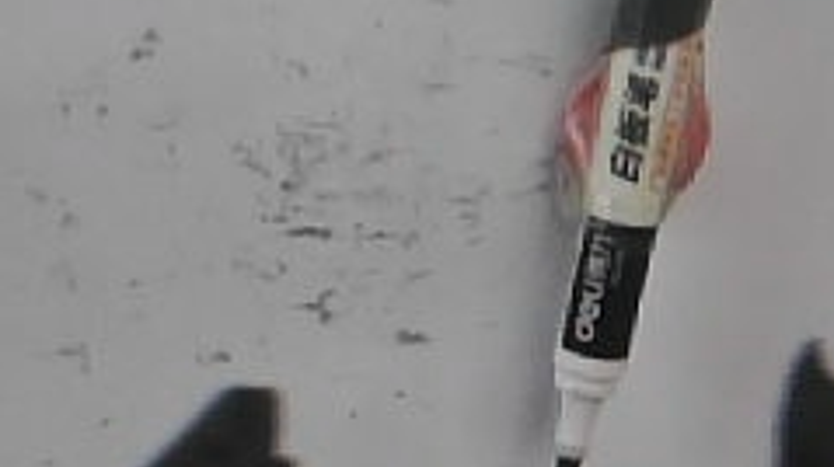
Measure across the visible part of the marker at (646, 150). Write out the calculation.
True span ≈ 2.7 cm
Edge pixels: (570, 139), (701, 159)
Span in the image = √((701 - 570)² + (159 - 139)²) = 133 px
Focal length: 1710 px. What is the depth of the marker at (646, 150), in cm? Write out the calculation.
Distance from the camera = focal length · true span / span in the image = 1710 · 2.7 / 133 = 34.7 cm
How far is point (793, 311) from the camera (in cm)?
36.0
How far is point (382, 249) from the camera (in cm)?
35.2
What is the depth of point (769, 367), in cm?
36.2
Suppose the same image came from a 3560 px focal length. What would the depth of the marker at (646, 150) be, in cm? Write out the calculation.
Distance from the camera = focal length · true span / span in the image = 3560 · 2.7 / 133 = 72.3 cm
